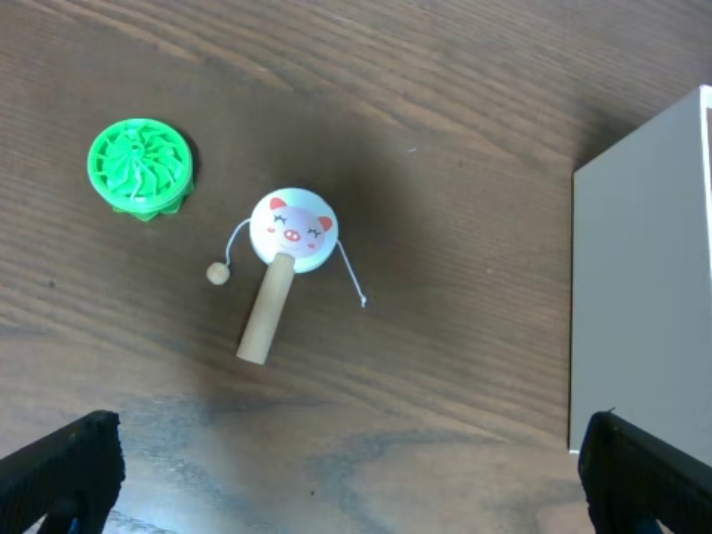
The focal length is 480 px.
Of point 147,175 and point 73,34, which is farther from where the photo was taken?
point 73,34

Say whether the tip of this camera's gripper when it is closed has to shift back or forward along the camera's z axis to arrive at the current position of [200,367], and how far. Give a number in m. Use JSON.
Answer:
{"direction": "forward", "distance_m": 0.155}

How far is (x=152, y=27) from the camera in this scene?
296 mm

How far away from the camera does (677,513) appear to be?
0.227 ft

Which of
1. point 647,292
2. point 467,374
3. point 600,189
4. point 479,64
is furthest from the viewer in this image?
point 479,64

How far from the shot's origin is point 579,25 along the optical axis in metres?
0.381

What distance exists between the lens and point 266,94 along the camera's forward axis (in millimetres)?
302

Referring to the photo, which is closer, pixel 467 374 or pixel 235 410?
pixel 235 410

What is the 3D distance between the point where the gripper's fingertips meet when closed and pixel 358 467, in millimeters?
175

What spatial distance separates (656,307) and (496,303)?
0.281 feet

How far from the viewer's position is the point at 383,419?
264 mm

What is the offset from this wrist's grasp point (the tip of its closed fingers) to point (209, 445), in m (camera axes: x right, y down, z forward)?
(-0.071, 0.057, 0.146)

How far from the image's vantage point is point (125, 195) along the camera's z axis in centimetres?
24.2

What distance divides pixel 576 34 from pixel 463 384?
290mm

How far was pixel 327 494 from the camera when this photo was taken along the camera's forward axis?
0.247 m

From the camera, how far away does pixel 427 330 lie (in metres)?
0.284

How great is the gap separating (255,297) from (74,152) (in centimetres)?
13.0

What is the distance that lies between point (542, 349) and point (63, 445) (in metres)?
0.275

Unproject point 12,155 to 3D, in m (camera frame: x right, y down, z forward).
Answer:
(-0.187, -0.061, 0.256)

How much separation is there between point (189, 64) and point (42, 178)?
11.0 centimetres

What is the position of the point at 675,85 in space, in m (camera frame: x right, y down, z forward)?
(0.256, -0.145, 0.388)

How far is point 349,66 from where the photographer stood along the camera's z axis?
12.66 inches

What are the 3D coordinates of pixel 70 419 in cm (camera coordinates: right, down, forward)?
(-13.9, 7.4, 22.9)

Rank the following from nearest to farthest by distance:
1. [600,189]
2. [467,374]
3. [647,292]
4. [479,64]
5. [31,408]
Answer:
1. [31,408]
2. [647,292]
3. [467,374]
4. [600,189]
5. [479,64]

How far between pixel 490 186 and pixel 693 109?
11.5 centimetres

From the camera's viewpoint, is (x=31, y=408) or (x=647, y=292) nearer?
(x=31, y=408)

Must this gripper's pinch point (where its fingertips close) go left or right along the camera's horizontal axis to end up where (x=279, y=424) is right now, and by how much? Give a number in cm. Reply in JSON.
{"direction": "left", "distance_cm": 3.7}
